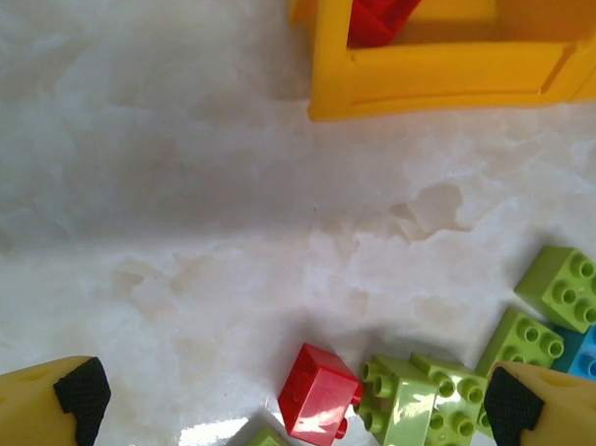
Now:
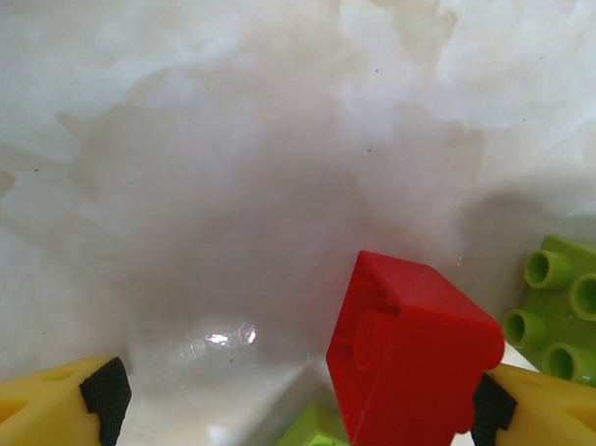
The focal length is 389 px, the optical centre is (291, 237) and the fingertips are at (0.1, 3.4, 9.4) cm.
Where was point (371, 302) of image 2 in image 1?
[305, 368]
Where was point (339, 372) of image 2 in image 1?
[284, 404]
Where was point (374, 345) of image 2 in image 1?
[304, 385]
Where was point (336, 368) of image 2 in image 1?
[283, 403]
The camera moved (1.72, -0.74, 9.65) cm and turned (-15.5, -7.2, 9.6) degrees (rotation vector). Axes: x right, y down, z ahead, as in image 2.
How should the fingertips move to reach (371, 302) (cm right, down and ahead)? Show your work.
In image 1: (305, 368)
Lens distortion: small
Corrected for the turn = (305, 368) rotated by (15.5, 7.2, -9.6) degrees = (365, 252)
Parallax in y = 252 - 302 = -50 px
Pixels from centre = 252 - 237 = 15 px
Depth = (focal length × move down - pixels from centre × move ahead) / parallax = (389 × (-0.74) - 15 × 9.65) / (-50) = (-287.86 - 144.75) / (-50) = -432.61 / (-50) = 8.7 cm
Right of the camera = (x - centre x) × depth / focal length = (371 - 291) × 8.7 / 389 = 1.8 cm
Down from the camera = (y - centre y) × depth / focal length = (302 - 237) × 8.7 / 389 = 1.5 cm
From the fingertips = (right, down, depth) - fingertips = (1.8, 1.5, 8.7) - (0.1, 3.4, 9.4) = (1.7, -1.9, -0.7) cm
If I closed now, would that point be between the fingertips? no
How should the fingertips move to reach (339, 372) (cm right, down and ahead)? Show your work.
In image 1: (284, 404)
Lens distortion: small
Corrected for the turn = (284, 404) rotated by (15.5, 7.2, -9.6) degrees = (350, 286)
Parallax in y = 286 - 372 = -86 px
Pixels from centre = 286 - 237 = 49 px
Depth = (focal length × move down - pixels from centre × move ahead) / parallax = (389 × (-0.74) - 49 × 9.65) / (-86) = (-287.86 - 472.85) / (-86) = -760.71 / (-86) = 8.8 cm
Right of the camera = (x - centre x) × depth / focal length = (339 - 291) × 8.8 / 389 = 1.1 cm
Down from the camera = (y - centre y) × depth / focal length = (372 - 237) × 8.8 / 389 = 3.1 cm
From the fingertips = (right, down, depth) - fingertips = (1.1, 3.1, 8.8) - (0.1, 3.4, 9.4) = (1.0, -0.3, -0.6) cm
If I closed now, would that point be between the fingertips? yes
